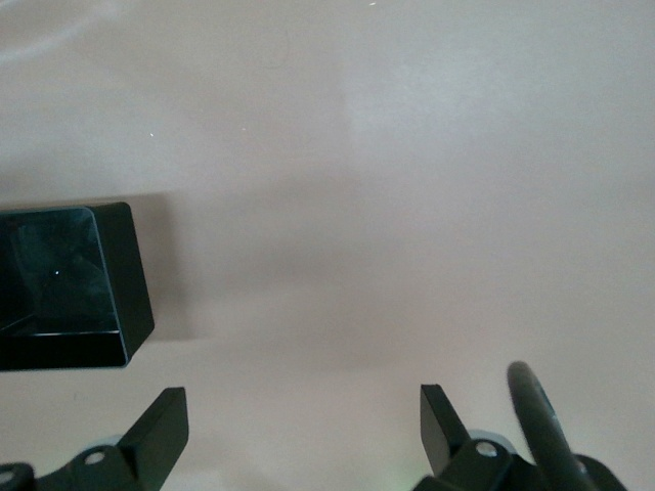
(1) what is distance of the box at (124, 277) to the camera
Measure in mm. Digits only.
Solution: 575
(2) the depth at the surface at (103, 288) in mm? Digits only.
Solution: 635
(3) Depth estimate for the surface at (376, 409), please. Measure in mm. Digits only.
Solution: 688
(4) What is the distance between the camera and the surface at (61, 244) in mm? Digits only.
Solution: 621
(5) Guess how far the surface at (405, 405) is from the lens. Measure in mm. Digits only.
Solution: 682
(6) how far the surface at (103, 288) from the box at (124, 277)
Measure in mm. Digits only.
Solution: 92
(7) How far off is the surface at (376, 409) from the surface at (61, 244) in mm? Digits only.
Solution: 584
